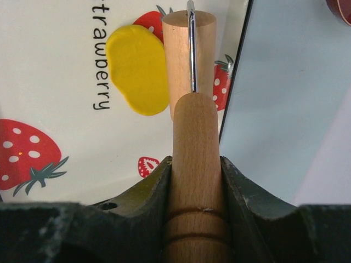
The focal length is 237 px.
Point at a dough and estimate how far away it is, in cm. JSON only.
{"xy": [138, 68], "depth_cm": 23.5}
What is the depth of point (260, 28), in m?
0.309
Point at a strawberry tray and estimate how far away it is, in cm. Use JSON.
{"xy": [29, 71], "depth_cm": 18.9}
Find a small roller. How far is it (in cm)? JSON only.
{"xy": [182, 65], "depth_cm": 17.5}
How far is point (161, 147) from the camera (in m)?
0.313
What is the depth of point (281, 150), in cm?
52.8
